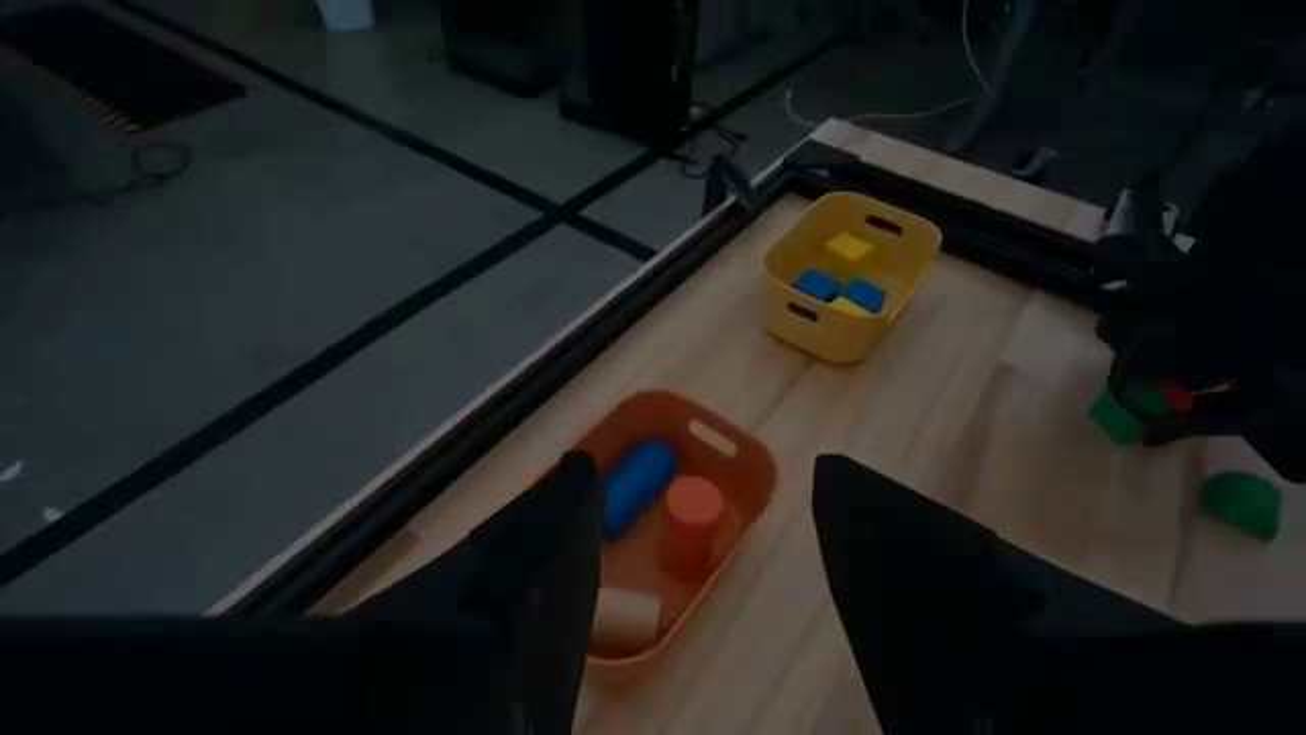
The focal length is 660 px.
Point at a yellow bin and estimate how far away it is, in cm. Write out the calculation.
Pixel: (847, 274)
Endpoints: (780, 237), (903, 310)
Size in pixels = √((903 - 780)² + (310 - 237)²) = 143 px
Actual size ≈ 11.6 cm
Distance = focal length · actual size / size in pixels = 660 · 11.6 / 143 = 53.5 cm
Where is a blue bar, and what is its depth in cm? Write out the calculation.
Pixel: (637, 486)
Endpoints: (612, 470), (650, 503)
Size in pixels = √((650 - 612)² + (503 - 470)²) = 50 px
Actual size ≈ 3.0 cm
Distance = focal length · actual size / size in pixels = 660 · 3.0 / 50 = 39.6 cm
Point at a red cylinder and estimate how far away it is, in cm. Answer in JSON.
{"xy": [694, 525], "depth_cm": 33.6}
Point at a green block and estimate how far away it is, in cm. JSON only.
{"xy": [1117, 417], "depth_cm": 46.4}
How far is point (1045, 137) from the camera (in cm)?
259.8
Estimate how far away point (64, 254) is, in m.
1.925
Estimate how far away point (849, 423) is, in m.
0.466
